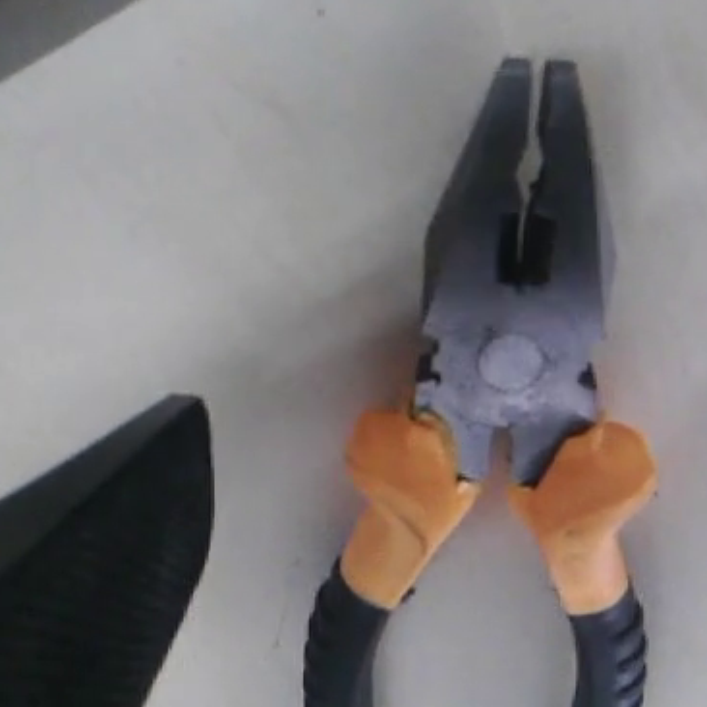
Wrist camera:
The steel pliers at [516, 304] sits 27 mm from the gripper's fingertips.
